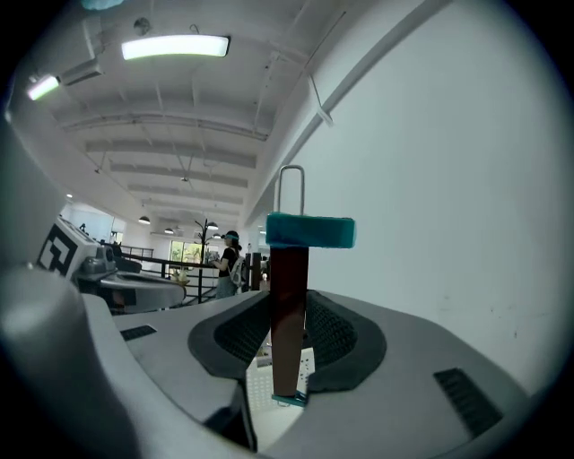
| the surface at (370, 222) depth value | 44.3 cm |
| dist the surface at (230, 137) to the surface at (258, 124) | 90.1 cm |
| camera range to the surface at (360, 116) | 49.2 cm |
